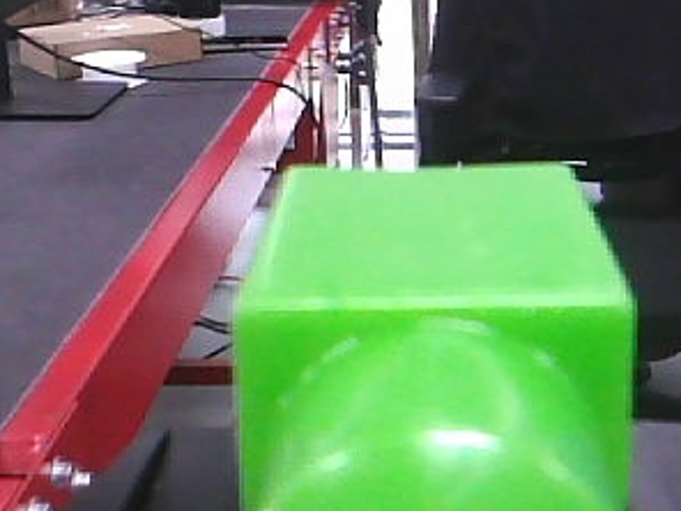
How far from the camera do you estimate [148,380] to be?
93.3 centimetres

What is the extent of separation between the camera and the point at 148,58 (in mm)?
1727

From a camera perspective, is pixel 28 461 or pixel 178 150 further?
pixel 178 150

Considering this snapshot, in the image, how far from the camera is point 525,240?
100mm

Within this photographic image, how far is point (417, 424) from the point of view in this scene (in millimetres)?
79

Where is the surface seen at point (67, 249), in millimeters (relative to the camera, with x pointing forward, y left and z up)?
(1027, 240, 6)

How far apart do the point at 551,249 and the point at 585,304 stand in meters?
0.010

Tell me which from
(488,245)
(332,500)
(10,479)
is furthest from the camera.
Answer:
(10,479)

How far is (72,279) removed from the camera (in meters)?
0.964

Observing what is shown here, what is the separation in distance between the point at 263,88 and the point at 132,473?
4.981ft

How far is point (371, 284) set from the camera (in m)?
0.091

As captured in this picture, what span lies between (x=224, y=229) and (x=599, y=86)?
0.979m

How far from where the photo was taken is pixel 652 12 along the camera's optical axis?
1.930 m

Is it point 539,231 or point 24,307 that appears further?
point 24,307

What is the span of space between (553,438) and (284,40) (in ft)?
6.061

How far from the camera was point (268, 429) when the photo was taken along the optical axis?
8.8 cm

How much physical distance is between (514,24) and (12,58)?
83.8cm

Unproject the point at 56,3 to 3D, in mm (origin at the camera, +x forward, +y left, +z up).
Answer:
(1956, 484, 431)

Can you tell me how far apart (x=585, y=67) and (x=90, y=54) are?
844 millimetres

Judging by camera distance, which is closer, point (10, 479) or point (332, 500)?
point (332, 500)

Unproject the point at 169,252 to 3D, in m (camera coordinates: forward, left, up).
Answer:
(1.022, 0.152, 0.004)

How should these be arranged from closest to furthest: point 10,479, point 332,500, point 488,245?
point 332,500 < point 488,245 < point 10,479

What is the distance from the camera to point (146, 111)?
4.853 feet
